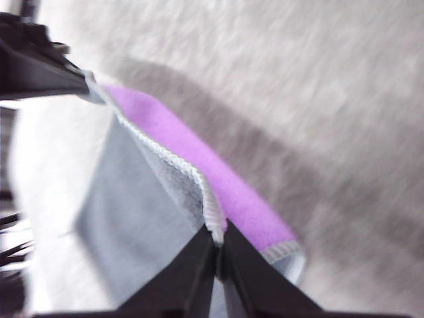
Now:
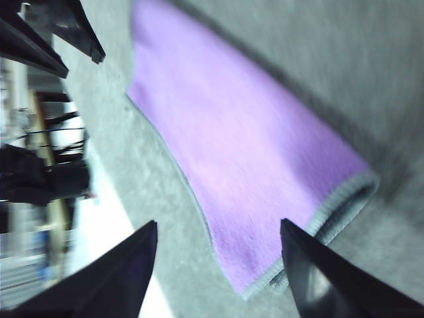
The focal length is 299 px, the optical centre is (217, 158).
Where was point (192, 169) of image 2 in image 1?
hidden
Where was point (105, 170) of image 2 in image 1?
[39, 291]
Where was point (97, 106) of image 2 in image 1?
[41, 222]
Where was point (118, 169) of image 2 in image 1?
[52, 293]
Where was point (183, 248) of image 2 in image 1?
out of view
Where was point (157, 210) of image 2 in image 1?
out of view
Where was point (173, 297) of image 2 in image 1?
out of view
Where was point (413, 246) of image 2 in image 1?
out of view
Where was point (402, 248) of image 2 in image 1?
out of view
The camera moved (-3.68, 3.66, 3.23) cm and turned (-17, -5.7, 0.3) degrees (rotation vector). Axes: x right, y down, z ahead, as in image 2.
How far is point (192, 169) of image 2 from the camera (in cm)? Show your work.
Same point in image 1: hidden, so can't triangulate
Depth ~ 24.4 cm
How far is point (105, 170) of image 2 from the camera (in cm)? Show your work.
Same point in image 1: (39, 291)
Lens distortion: small
With the camera's turn undone = (39, 291) rotated by (17, 5.7, -0.3) degrees = (89, 191)
Shift in y = 191 - 170 = 21 px
Pixels from centre = 191 - 158 = 33 px
Depth = (focal length * move down - pixels from centre * move ahead) / shift = (299 * 3.66 - 33 * 3.23) / 21 = (1094.34 - 106.59) / 21 = 987.75 / 21 = 47.0 cm
